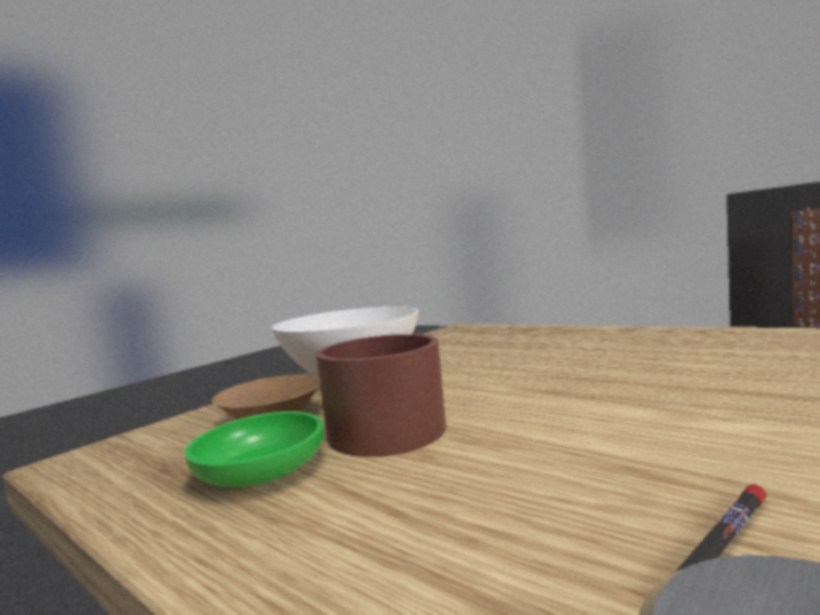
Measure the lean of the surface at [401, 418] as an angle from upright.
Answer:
0 deg.
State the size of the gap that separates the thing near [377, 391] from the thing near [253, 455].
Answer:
0.006 metres.
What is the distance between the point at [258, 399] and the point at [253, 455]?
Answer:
0.117 metres.
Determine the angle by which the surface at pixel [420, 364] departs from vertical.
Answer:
0 deg.
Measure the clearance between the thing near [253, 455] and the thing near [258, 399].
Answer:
0.015 metres.
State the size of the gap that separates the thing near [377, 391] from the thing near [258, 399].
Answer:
0.024 metres.
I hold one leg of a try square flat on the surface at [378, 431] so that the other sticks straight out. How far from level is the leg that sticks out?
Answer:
0 deg.
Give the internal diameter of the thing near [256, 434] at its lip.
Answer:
0.079 metres.
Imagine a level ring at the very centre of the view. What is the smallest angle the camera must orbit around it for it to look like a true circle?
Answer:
84 deg.
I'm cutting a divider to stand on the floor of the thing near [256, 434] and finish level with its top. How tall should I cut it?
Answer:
0.019 metres.
